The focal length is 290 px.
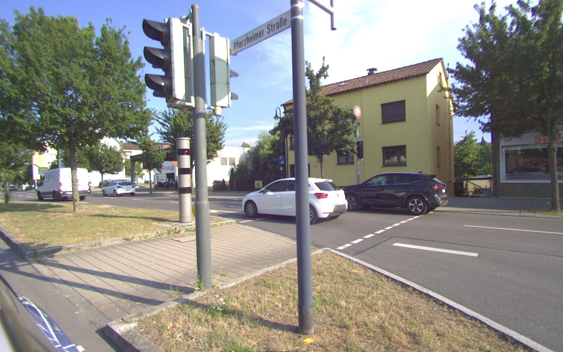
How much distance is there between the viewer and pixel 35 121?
999 centimetres

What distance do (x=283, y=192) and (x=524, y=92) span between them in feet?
33.6

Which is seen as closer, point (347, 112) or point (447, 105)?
point (347, 112)

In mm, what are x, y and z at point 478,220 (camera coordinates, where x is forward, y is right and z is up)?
(9481, 6543, -1429)

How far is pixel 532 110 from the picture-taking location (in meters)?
10.8

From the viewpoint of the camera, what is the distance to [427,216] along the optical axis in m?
10.5

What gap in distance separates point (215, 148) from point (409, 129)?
15625mm

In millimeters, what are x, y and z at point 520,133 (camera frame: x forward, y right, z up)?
(12016, 10010, 1673)

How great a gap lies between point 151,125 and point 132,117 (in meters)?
1.29

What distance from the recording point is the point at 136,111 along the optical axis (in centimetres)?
1409

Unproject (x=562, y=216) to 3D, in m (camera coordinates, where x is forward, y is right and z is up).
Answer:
(9.84, 9.59, -1.35)

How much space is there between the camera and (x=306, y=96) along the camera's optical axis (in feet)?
8.40

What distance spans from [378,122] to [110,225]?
16278mm

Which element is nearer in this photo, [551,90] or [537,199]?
[551,90]

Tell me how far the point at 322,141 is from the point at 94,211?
471 inches

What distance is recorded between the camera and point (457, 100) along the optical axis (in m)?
12.1

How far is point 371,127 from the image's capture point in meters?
19.4

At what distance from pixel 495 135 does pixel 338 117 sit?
26.8 ft

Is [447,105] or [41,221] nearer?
[41,221]

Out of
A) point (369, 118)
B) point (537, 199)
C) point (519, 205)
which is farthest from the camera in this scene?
point (369, 118)

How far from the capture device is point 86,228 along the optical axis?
8.39 m

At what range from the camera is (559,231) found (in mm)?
7300

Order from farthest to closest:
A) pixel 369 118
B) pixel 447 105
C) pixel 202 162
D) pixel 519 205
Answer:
1. pixel 447 105
2. pixel 369 118
3. pixel 519 205
4. pixel 202 162
